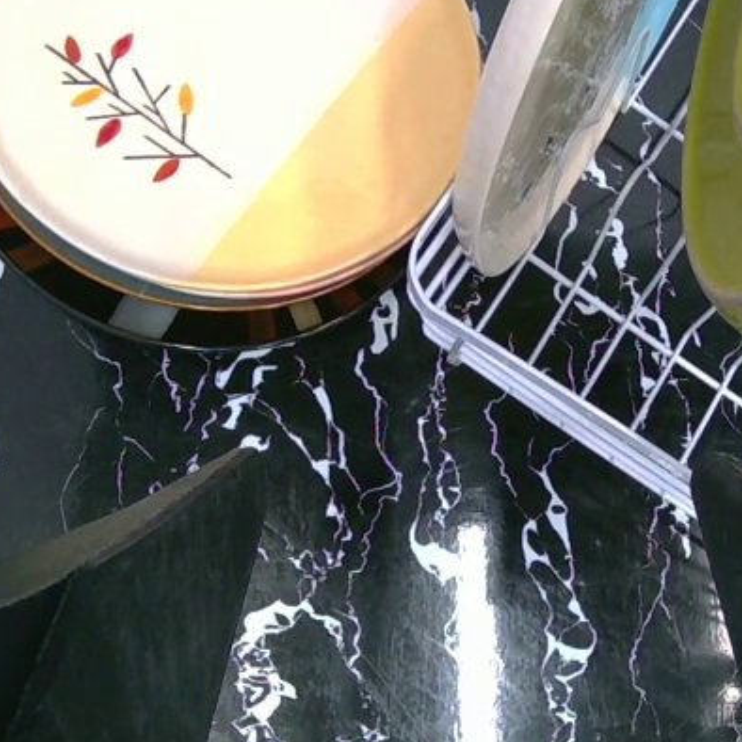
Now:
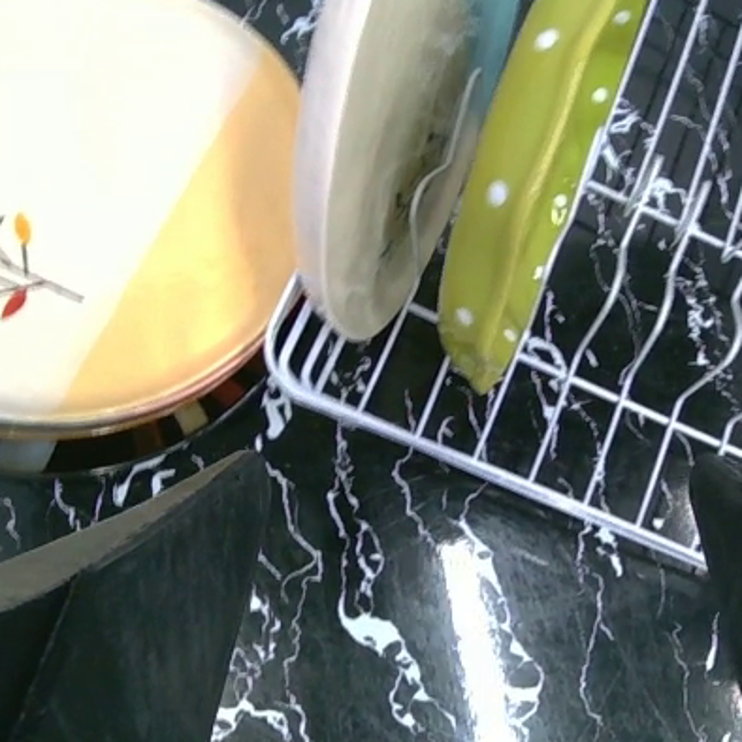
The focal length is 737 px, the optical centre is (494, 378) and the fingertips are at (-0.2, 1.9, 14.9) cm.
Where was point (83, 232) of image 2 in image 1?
[241, 114]
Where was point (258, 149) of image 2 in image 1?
[419, 66]
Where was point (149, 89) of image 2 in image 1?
out of view
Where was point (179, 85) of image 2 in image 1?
out of view
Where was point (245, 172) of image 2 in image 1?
[402, 86]
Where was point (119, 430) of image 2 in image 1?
[239, 311]
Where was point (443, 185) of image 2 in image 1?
[584, 141]
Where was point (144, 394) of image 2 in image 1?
[268, 281]
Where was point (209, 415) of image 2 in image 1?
[323, 317]
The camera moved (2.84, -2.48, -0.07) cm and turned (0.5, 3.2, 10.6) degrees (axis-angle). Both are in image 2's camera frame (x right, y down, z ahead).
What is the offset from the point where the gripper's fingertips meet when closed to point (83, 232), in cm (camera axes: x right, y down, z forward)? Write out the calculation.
Match in image 1: (241, 114)
Lens distortion: small
With the camera's turn undone = (241, 114) rotated by (-0.5, -3.2, -10.6) degrees = (150, 171)
Shift in x = 150 - 83 = 67 px
Pixels from centre = 150 - 494 = -344 px
Depth = (focal length × move right - pixels from centre × move ahead) / shift = (737 × 2.84 - (-344) × (-0.07)) / 67 = (2093.08 - 24.08) / 67 = 2069 / 67 = 30.9 cm
Right of the camera ≈ -17.4 cm
Down from the camera ≈ -6.2 cm
Offset = (right, down, depth) - fingertips = (-17.4, -6.2, 30.9) - (-0.2, 1.9, 14.9) = (-17.2, -8.1, 16.0) cm
Would closing now pinch that exact spot? no
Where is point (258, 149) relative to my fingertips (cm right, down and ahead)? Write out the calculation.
Match in image 1: (419, 66)
Lens distortion: small
With the camera's turn undone = (419, 66) rotated by (-0.5, -3.2, -10.6) degrees = (322, 94)
Shift in x = 322 - 258 = 64 px
Pixels from centre = 322 - 494 = -172 px
Depth = (focal length × move right - pixels from centre × move ahead) / shift = (737 × 2.84 - (-172) × (-0.07)) / 64 = (2093.08 - 12.04) / 64 = 2081.04 / 64 = 32.5 cm
Right of the camera = (x - centre x) × depth / focal length = (258 - 494) × 32.5 / 737 = -10.4 cm
Down from the camera = (y - centre y) × depth / focal length = (149 - 378) × 32.5 / 737 = -10.1 cm
Offset = (right, down, depth) - fingertips = (-10.4, -10.1, 32.5) - (-0.2, 1.9, 14.9) = (-10.2, -12.0, 17.6) cm
Would closing now pinch that exact spot? no
